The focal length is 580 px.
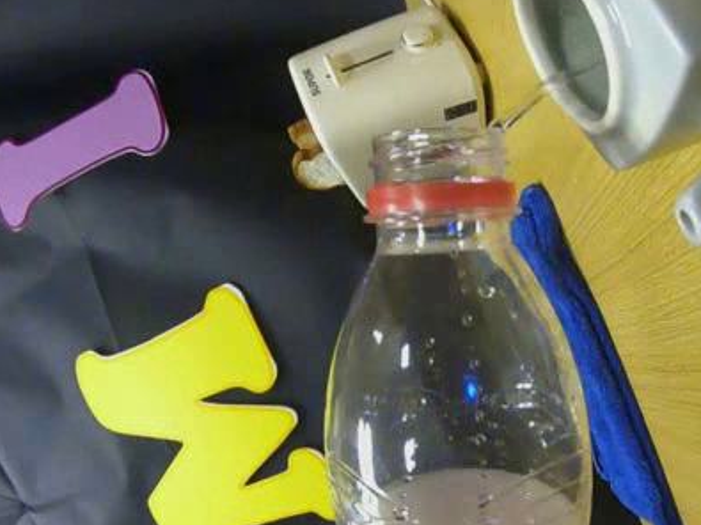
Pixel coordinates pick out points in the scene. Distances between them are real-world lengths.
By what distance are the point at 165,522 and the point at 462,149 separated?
78.8 centimetres

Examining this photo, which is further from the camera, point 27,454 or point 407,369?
point 27,454

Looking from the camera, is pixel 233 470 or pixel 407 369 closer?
pixel 407 369

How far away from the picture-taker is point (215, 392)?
2.282ft

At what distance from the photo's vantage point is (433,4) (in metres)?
0.53

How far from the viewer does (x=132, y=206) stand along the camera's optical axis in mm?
771

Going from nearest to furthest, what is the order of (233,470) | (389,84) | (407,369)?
(407,369)
(389,84)
(233,470)

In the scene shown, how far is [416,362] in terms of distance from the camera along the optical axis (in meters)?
0.10

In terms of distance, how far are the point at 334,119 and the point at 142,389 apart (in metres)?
0.50

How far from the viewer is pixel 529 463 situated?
98mm

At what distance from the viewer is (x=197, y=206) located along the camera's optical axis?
74.1 cm

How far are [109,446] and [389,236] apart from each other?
783 mm

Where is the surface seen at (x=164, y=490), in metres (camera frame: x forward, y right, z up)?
(0.704, -0.275, -0.343)

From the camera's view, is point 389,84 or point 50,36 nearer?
point 389,84

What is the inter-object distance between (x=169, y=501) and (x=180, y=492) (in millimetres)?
27

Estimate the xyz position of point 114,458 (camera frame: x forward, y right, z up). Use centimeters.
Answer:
(73.6, -36.0, -30.4)

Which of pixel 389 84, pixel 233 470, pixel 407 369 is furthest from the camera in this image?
pixel 233 470

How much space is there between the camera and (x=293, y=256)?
698 millimetres

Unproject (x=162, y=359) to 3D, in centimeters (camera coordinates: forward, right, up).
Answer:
(72.0, -25.5, -13.7)

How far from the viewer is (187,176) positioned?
0.75m

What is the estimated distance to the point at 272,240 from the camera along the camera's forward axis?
708mm

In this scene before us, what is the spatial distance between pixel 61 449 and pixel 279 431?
0.39 metres

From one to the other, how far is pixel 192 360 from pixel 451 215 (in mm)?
658
